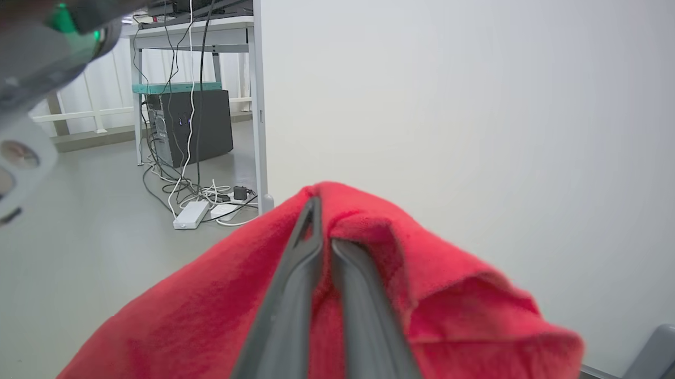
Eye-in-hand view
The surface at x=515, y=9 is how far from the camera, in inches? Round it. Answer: Somewhere near 18 inches.
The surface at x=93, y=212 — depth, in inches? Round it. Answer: 48 inches or so.
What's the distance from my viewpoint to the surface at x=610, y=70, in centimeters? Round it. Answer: The surface at x=610, y=70 sits about 42 centimeters away.
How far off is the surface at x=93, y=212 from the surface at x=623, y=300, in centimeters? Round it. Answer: I get 181 centimeters.
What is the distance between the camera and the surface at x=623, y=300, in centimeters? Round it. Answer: The depth is 50 centimeters.
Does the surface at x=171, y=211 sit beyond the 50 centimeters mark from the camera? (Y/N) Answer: Y
